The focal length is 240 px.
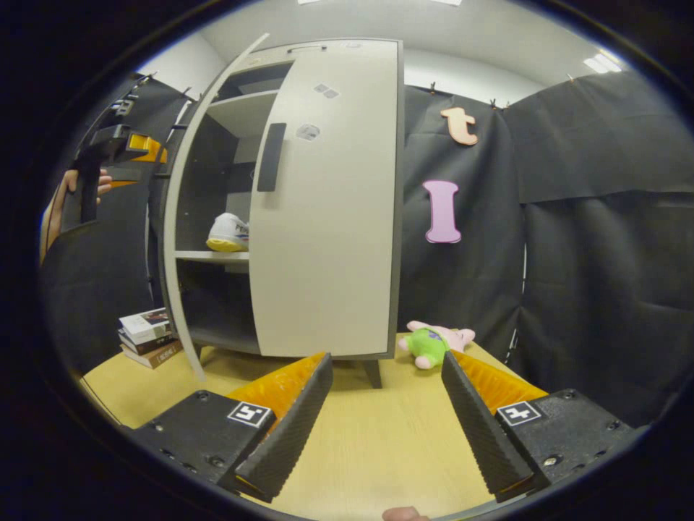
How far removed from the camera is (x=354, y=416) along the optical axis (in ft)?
1.120

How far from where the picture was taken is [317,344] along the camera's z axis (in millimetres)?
405

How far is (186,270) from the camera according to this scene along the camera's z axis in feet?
1.550

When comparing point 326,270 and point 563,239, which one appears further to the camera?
point 563,239

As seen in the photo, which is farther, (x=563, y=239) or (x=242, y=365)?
(x=563, y=239)

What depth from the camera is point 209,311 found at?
562 millimetres

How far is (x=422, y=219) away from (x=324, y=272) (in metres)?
0.633

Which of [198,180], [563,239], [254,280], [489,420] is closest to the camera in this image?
[489,420]

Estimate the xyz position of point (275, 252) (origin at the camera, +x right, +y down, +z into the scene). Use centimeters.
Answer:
(-12.0, -1.6, 37.7)

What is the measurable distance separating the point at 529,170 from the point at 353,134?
3.030 feet

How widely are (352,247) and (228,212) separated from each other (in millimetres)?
510

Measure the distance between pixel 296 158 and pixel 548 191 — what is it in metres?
0.975

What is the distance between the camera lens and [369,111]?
36.6cm

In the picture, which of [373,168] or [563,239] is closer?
[373,168]

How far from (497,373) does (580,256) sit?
909 millimetres

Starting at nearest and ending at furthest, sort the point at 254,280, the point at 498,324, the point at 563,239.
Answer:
the point at 254,280 → the point at 563,239 → the point at 498,324

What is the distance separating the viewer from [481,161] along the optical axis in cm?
84.0

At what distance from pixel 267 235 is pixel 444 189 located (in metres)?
0.766

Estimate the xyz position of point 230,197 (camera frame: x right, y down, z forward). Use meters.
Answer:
(-0.386, -0.232, 0.666)

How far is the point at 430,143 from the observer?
0.853m

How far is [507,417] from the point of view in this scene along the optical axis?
5.1 centimetres

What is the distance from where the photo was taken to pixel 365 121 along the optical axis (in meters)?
0.368

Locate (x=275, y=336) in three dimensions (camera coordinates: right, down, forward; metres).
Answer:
(-0.137, 0.157, 0.395)
